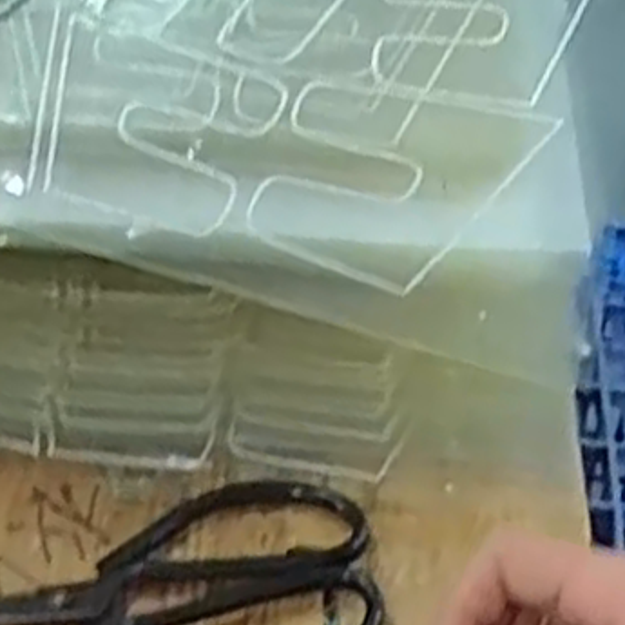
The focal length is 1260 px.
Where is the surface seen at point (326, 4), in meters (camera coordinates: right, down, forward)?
(0.006, -0.130, 0.538)

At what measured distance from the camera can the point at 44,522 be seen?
0.483 m

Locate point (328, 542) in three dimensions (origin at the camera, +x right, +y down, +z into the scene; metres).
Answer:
(0.006, 0.088, 0.477)

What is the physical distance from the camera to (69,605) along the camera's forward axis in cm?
44.9

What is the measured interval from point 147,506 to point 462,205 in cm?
16.9

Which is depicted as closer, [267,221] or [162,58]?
[267,221]

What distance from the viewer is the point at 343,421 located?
52.0cm

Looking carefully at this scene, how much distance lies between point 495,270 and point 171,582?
6.62 inches

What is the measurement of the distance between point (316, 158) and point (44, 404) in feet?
0.511

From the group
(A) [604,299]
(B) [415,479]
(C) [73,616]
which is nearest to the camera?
(C) [73,616]

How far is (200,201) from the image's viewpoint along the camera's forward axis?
462 millimetres

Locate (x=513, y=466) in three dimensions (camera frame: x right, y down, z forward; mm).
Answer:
(81, 62, 509)

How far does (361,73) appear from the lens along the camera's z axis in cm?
50.9

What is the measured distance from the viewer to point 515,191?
1.612 ft

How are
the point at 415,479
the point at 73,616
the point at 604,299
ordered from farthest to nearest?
1. the point at 604,299
2. the point at 415,479
3. the point at 73,616

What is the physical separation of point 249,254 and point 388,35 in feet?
0.411

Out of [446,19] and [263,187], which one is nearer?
[263,187]

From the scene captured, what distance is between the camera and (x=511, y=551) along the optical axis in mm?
387

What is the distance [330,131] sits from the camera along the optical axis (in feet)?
1.602

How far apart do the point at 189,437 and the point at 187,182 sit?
11.0 cm

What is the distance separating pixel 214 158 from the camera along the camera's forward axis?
0.474 metres

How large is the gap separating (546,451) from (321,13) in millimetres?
205
